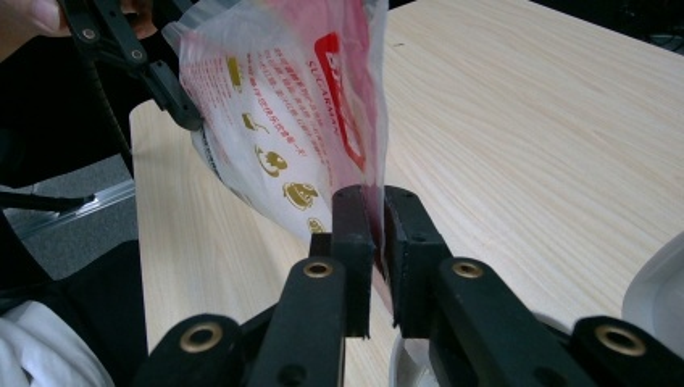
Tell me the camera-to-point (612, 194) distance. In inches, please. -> 11.1 inches
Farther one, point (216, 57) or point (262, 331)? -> point (216, 57)
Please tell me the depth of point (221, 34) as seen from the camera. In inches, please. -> 6.3 inches
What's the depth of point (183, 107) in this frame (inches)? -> 7.8 inches
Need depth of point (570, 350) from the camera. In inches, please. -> 2.3 inches
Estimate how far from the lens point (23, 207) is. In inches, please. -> 46.9 inches
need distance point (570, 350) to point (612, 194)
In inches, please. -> 11.5 inches
